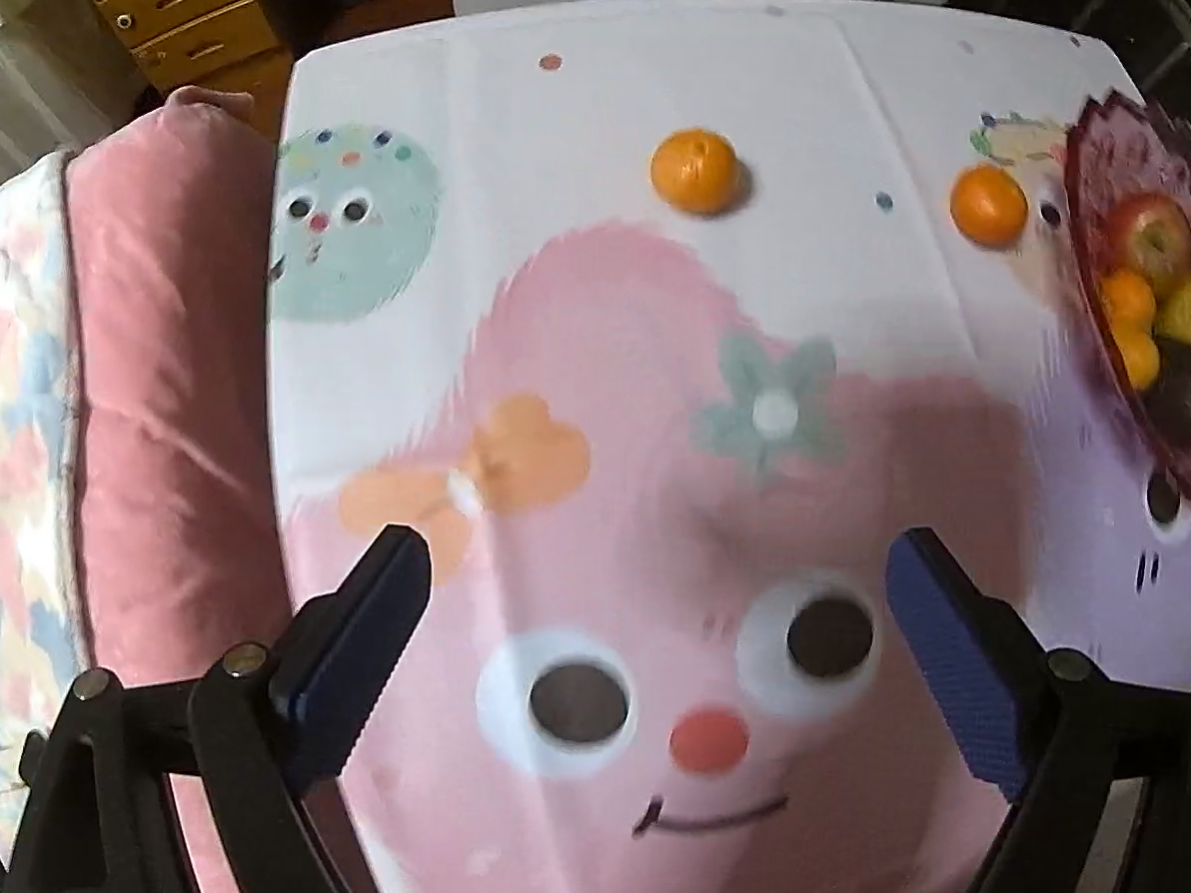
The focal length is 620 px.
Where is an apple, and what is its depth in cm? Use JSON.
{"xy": [1145, 229], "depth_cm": 26.5}
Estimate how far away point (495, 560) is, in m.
0.243
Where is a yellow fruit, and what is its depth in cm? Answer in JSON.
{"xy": [1129, 297], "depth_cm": 26.4}
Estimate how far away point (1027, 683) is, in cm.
6.4
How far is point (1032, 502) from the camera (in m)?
0.271
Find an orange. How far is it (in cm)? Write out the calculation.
Pixel: (695, 166)
Edge pixels: (649, 172), (738, 172)
Size in pixels = 738 - 649 = 89 px
Physical size ≈ 4.1 cm
Depth = focal length · physical size / size in pixels = 620 · 4.1 / 89 = 28.6 cm
